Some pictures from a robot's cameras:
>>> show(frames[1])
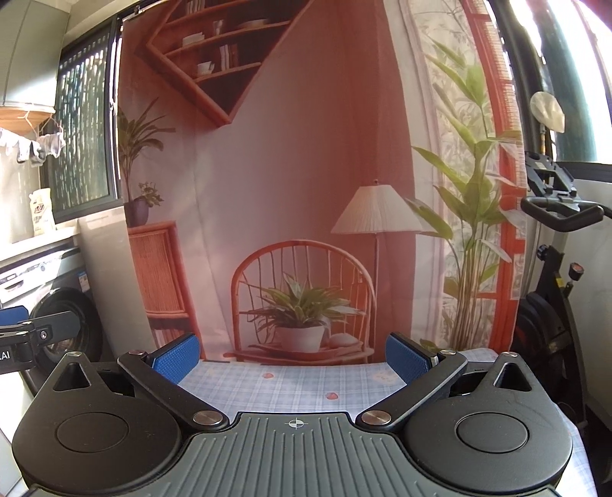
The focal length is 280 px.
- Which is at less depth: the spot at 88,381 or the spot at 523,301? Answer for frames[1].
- the spot at 88,381
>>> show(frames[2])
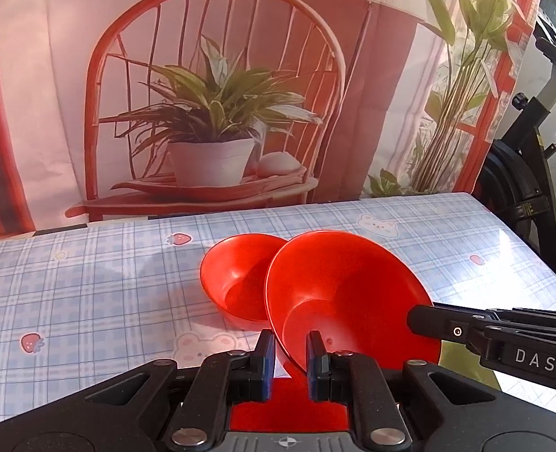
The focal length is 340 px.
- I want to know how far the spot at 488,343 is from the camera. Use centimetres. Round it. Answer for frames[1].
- 79 cm
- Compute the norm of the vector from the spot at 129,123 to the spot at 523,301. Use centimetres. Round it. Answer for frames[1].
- 156 cm
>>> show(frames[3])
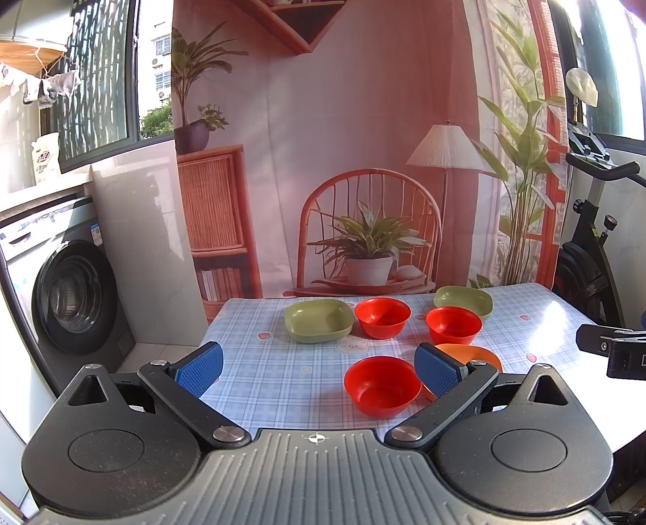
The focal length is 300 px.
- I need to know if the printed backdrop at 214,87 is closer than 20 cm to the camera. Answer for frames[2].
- no
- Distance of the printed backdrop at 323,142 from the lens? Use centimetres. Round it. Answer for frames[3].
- 68 cm
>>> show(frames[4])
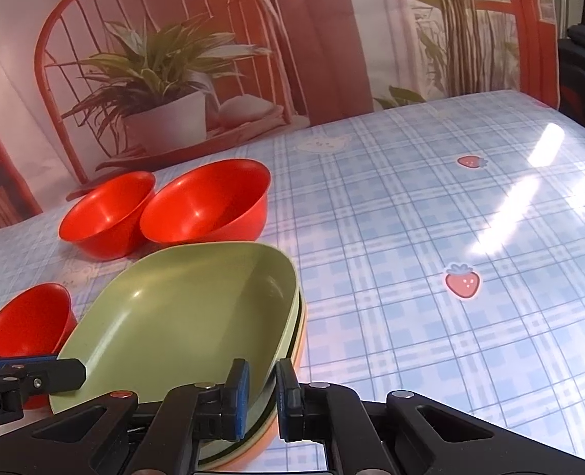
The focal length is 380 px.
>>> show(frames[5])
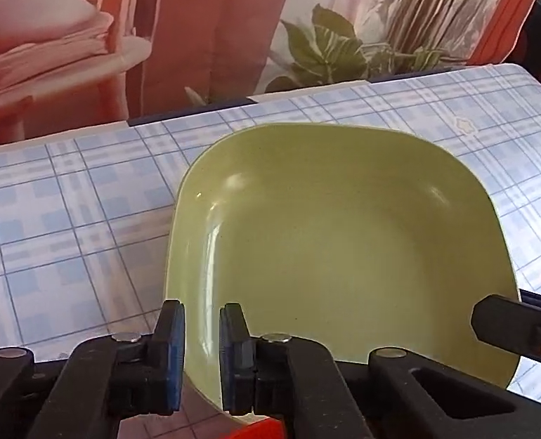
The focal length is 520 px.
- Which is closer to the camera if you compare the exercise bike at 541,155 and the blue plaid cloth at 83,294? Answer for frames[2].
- the blue plaid cloth
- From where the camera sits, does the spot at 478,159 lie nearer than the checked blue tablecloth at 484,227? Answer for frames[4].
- no
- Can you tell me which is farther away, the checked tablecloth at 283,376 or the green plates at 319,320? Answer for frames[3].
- the green plates
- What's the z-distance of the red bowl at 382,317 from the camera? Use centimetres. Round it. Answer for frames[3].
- 62 cm
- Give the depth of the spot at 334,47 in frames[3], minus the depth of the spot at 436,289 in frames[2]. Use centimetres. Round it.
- 19 cm
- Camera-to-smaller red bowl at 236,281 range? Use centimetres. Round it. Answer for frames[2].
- 34 cm
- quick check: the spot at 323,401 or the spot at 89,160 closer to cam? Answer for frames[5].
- the spot at 323,401
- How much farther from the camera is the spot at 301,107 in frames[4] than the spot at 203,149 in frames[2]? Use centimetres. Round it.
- 17 cm
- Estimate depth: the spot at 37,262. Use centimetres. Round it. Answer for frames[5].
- 20 cm
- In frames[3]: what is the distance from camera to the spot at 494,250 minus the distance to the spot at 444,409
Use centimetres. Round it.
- 73 cm
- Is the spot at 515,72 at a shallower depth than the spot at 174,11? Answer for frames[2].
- no
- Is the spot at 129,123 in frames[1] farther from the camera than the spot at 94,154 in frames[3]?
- no
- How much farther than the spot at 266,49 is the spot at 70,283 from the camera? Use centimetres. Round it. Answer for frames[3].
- 40 cm
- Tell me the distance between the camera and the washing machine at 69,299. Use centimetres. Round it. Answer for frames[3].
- 97 cm
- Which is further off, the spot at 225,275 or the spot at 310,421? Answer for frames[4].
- the spot at 225,275
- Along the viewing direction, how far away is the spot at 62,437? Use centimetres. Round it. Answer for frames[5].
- 6 cm
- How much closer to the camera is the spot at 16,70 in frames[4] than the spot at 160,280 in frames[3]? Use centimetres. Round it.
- 72 cm
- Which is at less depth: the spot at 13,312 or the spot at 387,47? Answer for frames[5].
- the spot at 13,312
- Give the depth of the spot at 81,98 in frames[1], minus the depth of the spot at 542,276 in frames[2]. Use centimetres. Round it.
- 88 cm
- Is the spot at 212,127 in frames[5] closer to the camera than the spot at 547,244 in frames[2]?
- yes
